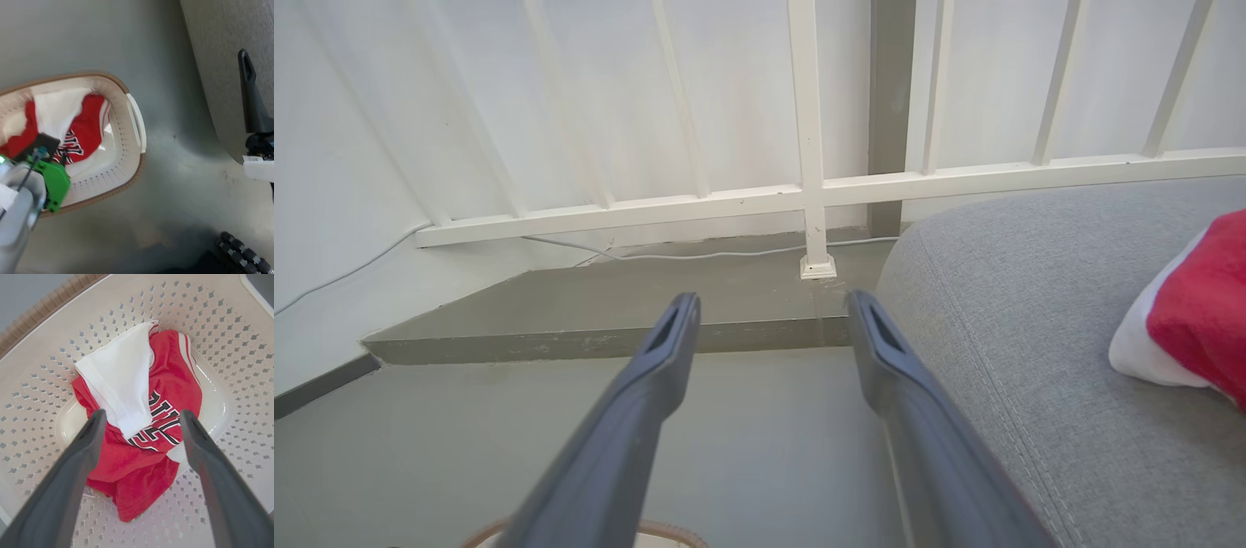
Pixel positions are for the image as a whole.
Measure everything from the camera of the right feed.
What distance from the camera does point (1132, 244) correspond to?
0.848 feet

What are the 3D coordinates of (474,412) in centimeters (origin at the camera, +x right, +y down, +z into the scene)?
(-52.2, 25.7, 67.0)

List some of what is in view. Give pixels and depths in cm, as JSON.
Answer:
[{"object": "white railing", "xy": [809, 153], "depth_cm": 62.0}, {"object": "seat", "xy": [1032, 342], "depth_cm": 22.6}, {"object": "raised concrete step", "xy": [615, 303], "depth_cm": 76.5}]

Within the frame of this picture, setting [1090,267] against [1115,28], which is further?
[1115,28]

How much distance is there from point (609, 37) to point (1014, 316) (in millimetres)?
867

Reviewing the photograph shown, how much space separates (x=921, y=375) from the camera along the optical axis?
7.8 cm

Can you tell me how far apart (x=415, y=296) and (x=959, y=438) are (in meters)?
1.094

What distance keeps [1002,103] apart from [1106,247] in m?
0.643

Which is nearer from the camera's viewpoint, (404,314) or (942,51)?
(942,51)

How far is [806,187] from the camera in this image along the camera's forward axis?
65.2 cm

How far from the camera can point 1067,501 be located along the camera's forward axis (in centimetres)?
16.4

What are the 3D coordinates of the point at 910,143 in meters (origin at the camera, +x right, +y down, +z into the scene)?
(0.324, -0.275, 0.788)

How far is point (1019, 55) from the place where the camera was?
27.59 inches

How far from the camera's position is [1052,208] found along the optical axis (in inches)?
12.67

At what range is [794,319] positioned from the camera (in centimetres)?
65.0

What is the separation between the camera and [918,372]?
7.9cm

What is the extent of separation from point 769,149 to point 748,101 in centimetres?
11.2

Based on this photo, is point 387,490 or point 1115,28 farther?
point 1115,28
